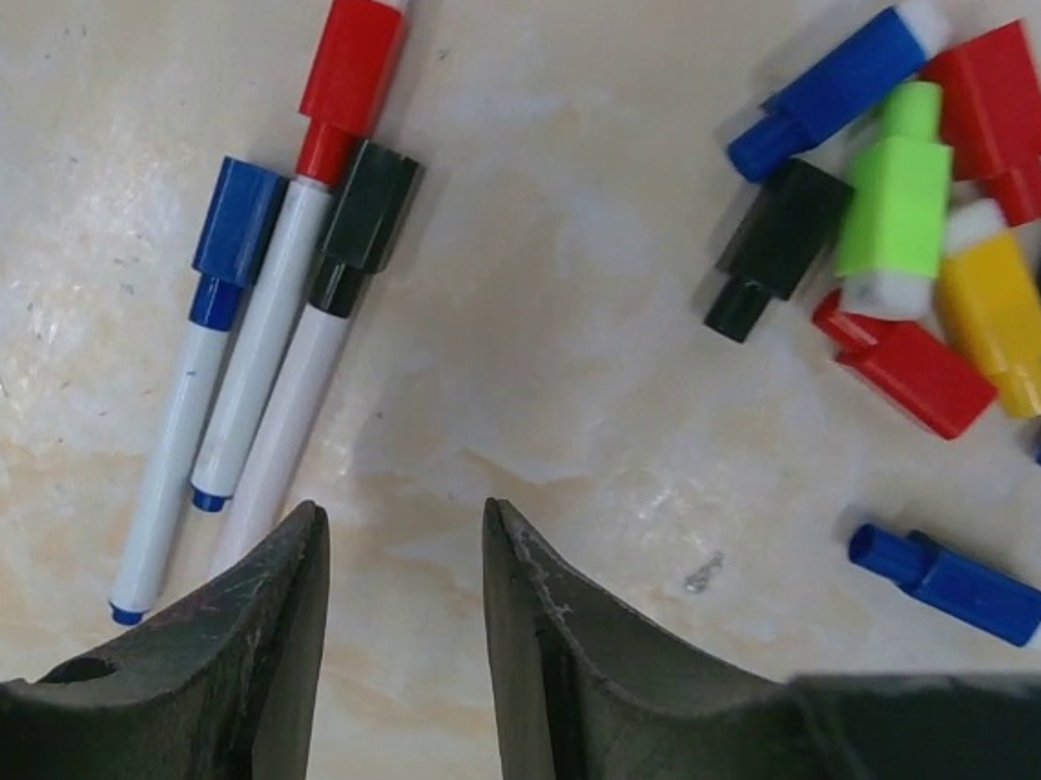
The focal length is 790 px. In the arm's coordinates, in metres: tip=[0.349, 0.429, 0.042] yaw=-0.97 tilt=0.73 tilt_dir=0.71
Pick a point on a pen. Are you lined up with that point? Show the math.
Pen: pixel (354, 248)
Spot straight below the gripper: (417, 489)
Offset right in the image ≈ -0.010 m
Offset up in the image ≈ 0.051 m
Image right, in the arm's axes = (cos(yaw), sin(yaw)) = (cos(-0.97), sin(-0.97)) = (0.565, -0.825)
Image up, in the arm's axes = (-sin(yaw), cos(yaw)) = (0.825, 0.565)
Move = offset right · image right + offset up · image up = -0.010 · (0.565, -0.825) + 0.051 · (0.825, 0.565) = (0.036, 0.037) m
Target = tip + move = (0.349, 0.429) + (0.036, 0.037) = (0.385, 0.466) m
Length of the move = √(0.036² + 0.037²) = 0.052 m
Lined up (within 0.02 m)? 0.052 ≥ 0.02, so no
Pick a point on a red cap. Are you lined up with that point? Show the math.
Red cap: pixel (896, 356)
Spot straight below the gripper: (417, 489)
Offset right in the image ≈ 0.090 m
Offset up in the image ≈ 0.030 m
Image right, in the arm's axes = (cos(yaw), sin(yaw)) = (cos(-0.97), sin(-0.97)) = (0.565, -0.825)
Image up, in the arm's axes = (-sin(yaw), cos(yaw)) = (0.825, 0.565)
Move = offset right · image right + offset up · image up = 0.090 · (0.565, -0.825) + 0.030 · (0.825, 0.565) = (0.076, -0.057) m
Target = tip + move = (0.349, 0.429) + (0.076, -0.057) = (0.425, 0.372) m
Length of the move = √(0.076² + (-0.057)²) = 0.095 m
Lined up (within 0.02 m)? 0.095 ≥ 0.02, so no
